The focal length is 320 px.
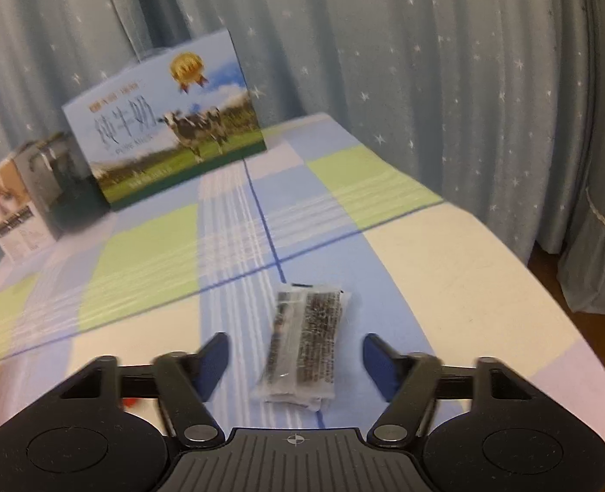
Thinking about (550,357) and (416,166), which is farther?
(416,166)

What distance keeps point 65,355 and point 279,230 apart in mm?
250

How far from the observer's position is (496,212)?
956 millimetres

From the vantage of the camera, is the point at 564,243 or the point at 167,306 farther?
the point at 564,243

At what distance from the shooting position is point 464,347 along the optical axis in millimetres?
172

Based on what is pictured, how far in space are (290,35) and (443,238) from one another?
0.54 meters

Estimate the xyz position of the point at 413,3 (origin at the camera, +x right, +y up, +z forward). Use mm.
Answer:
(267, 585, 585)

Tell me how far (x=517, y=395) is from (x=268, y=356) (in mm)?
139

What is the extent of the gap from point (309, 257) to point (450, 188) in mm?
858

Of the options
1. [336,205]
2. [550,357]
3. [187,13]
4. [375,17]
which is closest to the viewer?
[550,357]

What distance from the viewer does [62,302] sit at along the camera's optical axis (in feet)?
1.03

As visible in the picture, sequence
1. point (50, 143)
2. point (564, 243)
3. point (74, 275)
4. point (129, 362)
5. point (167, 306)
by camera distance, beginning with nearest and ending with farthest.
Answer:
point (129, 362)
point (167, 306)
point (74, 275)
point (50, 143)
point (564, 243)

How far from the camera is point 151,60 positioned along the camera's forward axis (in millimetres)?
371

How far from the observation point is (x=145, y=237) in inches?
14.70

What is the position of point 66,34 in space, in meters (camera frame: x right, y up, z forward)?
(-0.531, 0.495, 0.473)

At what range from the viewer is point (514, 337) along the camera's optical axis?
165 millimetres

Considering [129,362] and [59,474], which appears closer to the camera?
[59,474]

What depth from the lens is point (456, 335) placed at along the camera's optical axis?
18.1 cm

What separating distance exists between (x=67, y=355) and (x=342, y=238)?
0.29m

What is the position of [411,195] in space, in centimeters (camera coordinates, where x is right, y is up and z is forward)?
(10.7, 5.0, 30.5)

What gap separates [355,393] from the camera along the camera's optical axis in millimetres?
170

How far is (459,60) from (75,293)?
970mm

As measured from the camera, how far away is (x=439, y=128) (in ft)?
2.68
